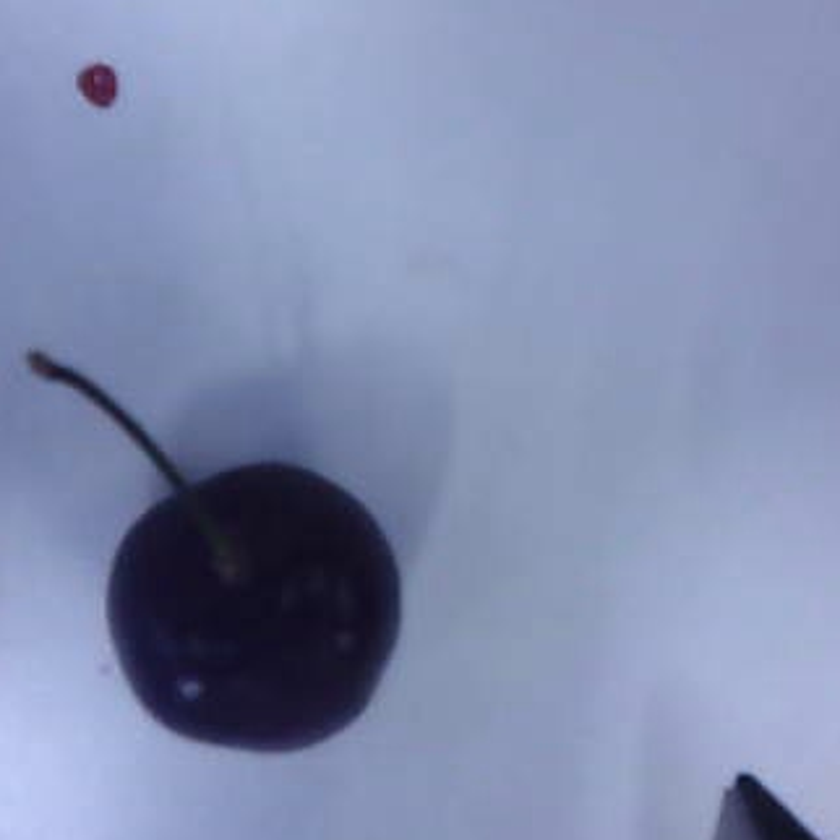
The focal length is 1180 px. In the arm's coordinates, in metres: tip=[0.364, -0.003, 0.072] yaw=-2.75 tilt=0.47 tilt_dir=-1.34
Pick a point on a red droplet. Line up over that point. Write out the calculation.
Red droplet: pixel (95, 84)
Where the gripper would land: (275, 677)
Error right in the picture ~ -0.021 m
Error up in the picture ~ 0.060 m
Picture right, in the arm's axes = (cos(yaw), sin(yaw)) = (cos(-2.75), sin(-2.75)) = (-0.924, -0.382)
Picture up, in the arm's axes = (-sin(yaw), cos(yaw)) = (0.382, -0.924)
Move = error right * picture right + error up * picture up = -0.021 * (-0.924, -0.382) + 0.060 * (0.382, -0.924) = (0.042, -0.047) m
Goal = tip + move = (0.364, -0.003) + (0.042, -0.047) = (0.406, -0.050) m
Distance to move = sqrt(0.042**2 + (-0.047)**2) = 0.063 m
Lined up to begin with (within 0.02 m)? 0.063 >= 0.02, so no
